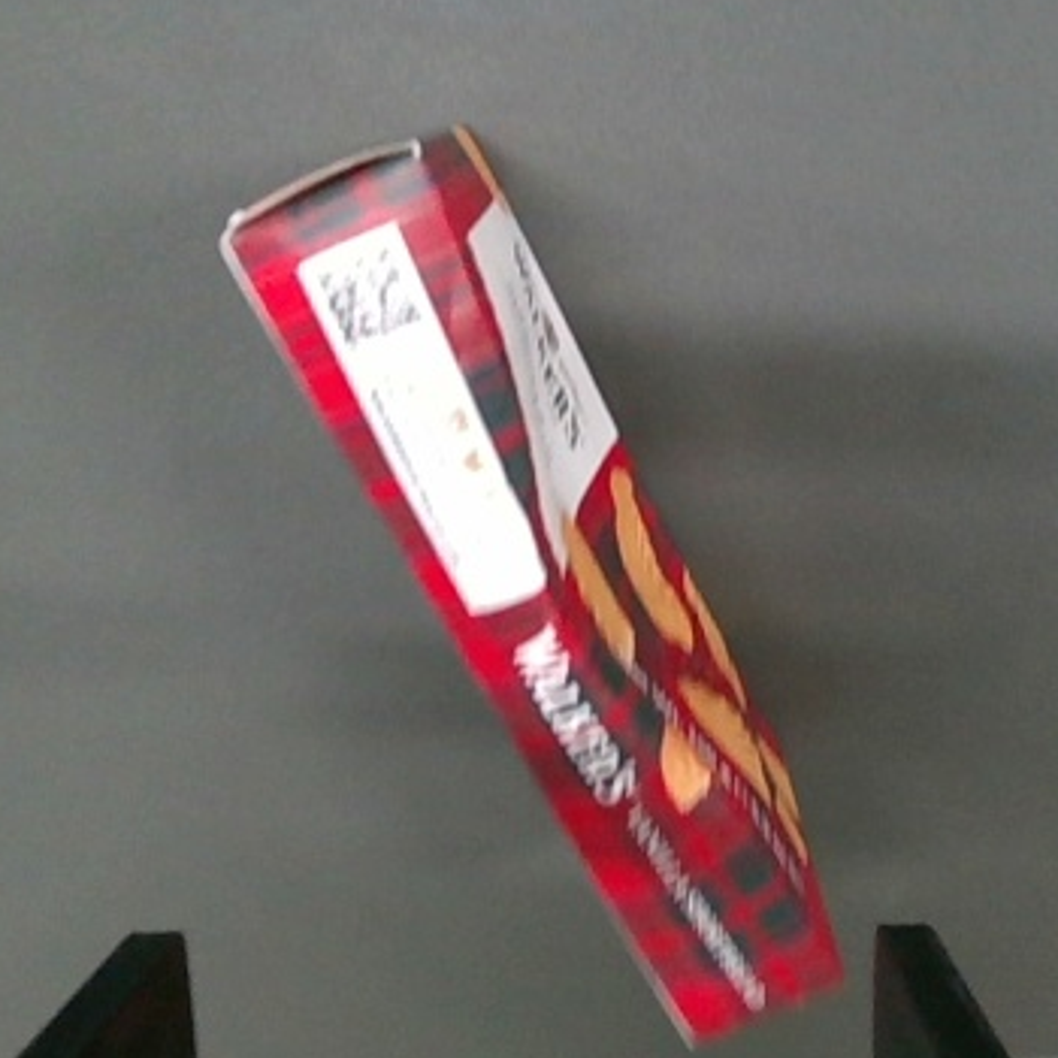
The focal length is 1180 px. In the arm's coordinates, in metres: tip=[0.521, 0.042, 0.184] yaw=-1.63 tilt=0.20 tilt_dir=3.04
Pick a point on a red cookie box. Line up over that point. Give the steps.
Red cookie box: pixel (542, 621)
Going straight down, the gripper lands at: (550, 678)
Gap right in the picture ≈ -0.002 m
Gap up in the picture ≈ 0.013 m
Picture right, in the arm's axes = (cos(yaw), sin(yaw)) = (cos(-1.63), sin(-1.63)) = (-0.059, -0.998)
Picture up, in the arm's axes = (-sin(yaw), cos(yaw)) = (0.998, -0.059)
Move = gap right × picture right + gap up × picture up = -0.002 × (-0.059, -0.998) + 0.013 × (0.998, -0.059) = (0.013, 0.001) m
New position = tip + move = (0.521, 0.042) + (0.013, 0.001) = (0.534, 0.043) m
Length of the move = √(0.013² + 0.001²) = 0.013 m
Lined up before moving (within 0.02 m)? 0.013 < 0.02, so yes
